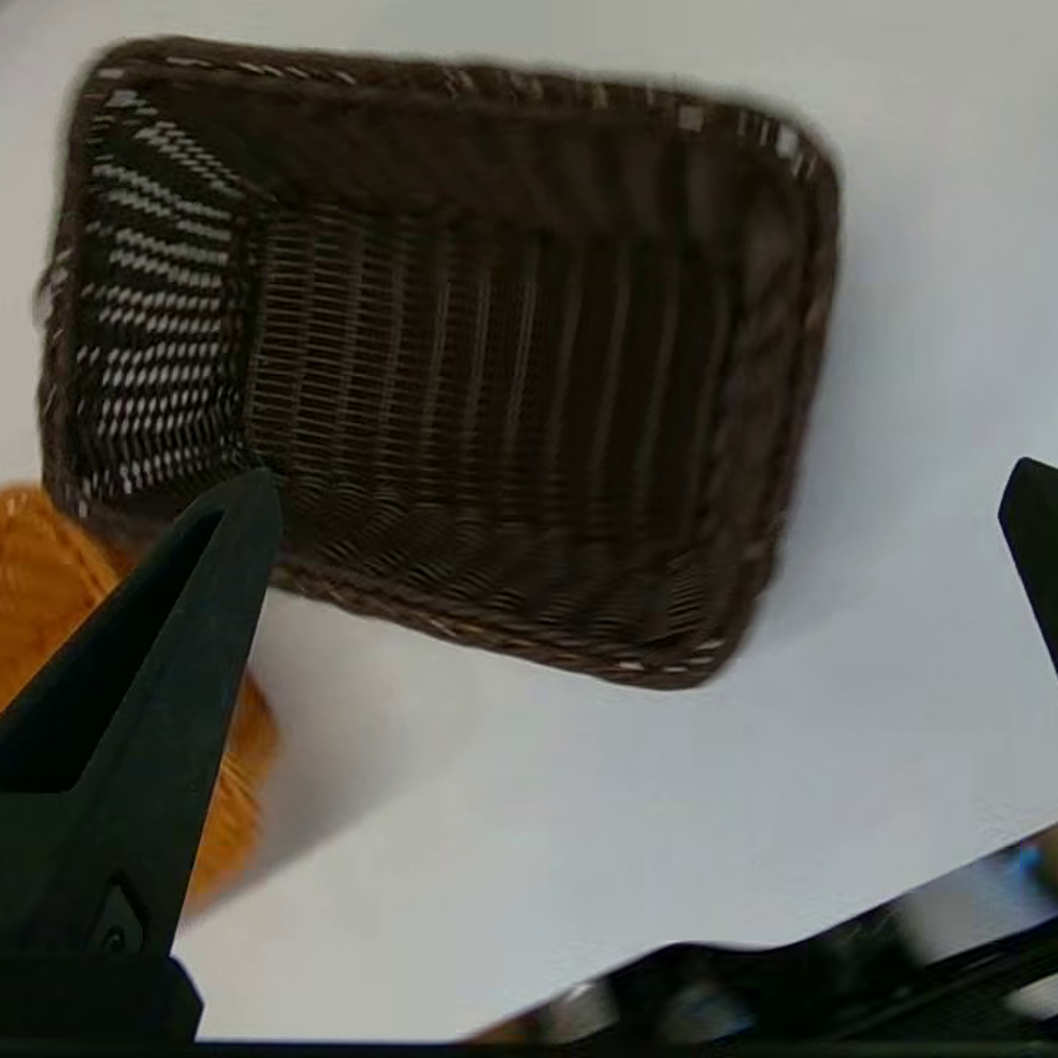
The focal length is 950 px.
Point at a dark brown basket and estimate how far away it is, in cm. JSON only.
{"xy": [441, 284], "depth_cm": 45.6}
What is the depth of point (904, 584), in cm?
43.0
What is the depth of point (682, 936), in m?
0.475
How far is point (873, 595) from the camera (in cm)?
43.5
